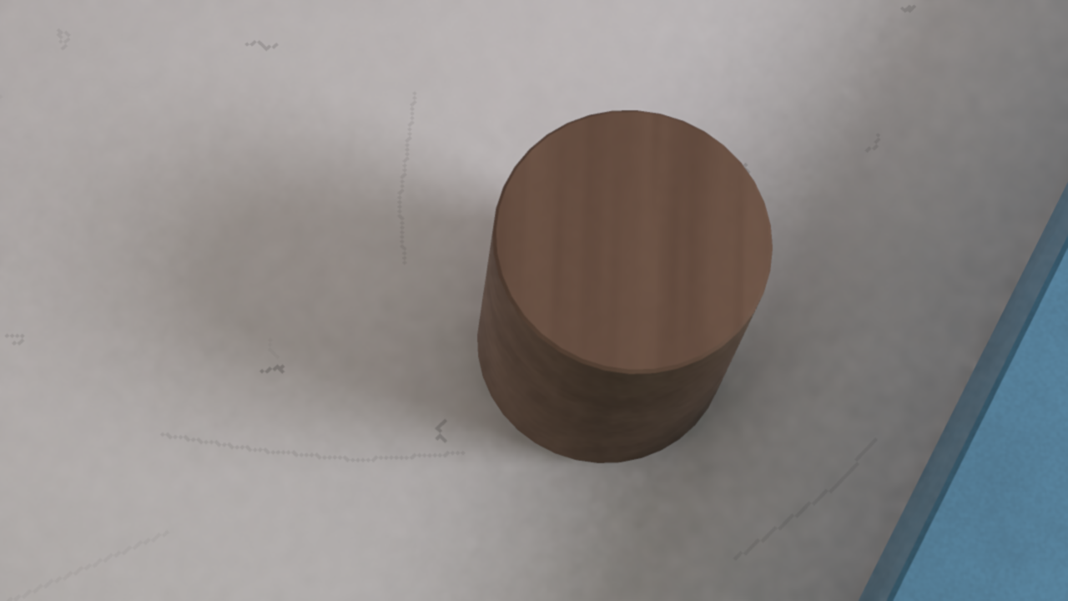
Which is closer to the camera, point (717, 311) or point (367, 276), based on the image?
point (717, 311)

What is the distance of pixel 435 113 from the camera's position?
0.43 meters

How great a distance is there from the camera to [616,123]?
0.38 meters

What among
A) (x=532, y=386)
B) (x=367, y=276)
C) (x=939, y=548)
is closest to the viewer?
(x=939, y=548)

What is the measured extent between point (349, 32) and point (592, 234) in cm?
8.5

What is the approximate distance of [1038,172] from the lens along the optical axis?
1.429 feet

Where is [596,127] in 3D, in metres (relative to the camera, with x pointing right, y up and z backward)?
(0.009, 0.026, -0.376)

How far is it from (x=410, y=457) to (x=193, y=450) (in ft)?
0.12

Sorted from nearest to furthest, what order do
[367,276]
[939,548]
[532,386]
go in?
[939,548] → [532,386] → [367,276]

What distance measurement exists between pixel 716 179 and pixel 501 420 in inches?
2.52

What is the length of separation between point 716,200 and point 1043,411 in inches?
2.29

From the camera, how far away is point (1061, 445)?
14.48 inches

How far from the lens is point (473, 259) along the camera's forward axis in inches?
16.65

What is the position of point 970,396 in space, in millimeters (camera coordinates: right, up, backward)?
(71, -15, -400)

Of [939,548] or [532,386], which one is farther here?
[532,386]

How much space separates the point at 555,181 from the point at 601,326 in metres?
0.02

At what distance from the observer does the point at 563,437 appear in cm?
40.2

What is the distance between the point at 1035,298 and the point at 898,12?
84 millimetres

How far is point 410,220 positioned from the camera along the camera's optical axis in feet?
1.39

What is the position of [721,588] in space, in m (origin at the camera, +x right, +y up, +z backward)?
(0.031, -0.048, -0.407)

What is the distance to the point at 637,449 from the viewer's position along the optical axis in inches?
16.01

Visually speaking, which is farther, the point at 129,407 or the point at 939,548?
the point at 129,407

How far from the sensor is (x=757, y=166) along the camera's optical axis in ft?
1.42
